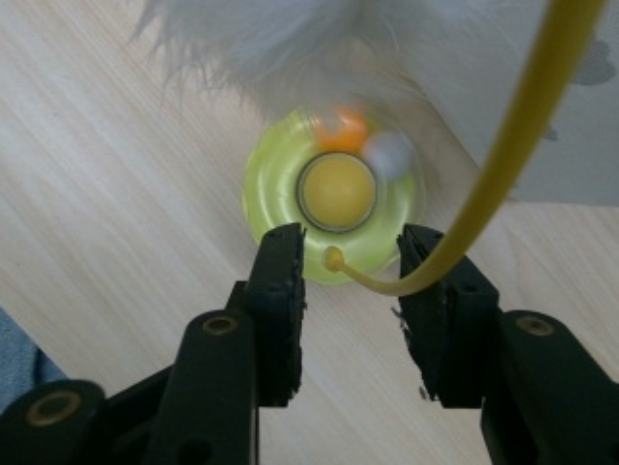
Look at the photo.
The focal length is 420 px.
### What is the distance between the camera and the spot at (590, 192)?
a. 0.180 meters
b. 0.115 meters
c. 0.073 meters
a

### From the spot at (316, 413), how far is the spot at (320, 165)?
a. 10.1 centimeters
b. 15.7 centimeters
b

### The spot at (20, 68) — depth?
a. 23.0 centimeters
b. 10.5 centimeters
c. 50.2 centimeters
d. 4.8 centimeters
a

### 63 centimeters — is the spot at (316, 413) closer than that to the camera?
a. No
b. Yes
b

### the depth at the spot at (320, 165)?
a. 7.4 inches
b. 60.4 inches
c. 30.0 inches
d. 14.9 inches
a

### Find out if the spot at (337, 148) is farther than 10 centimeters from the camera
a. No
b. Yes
b

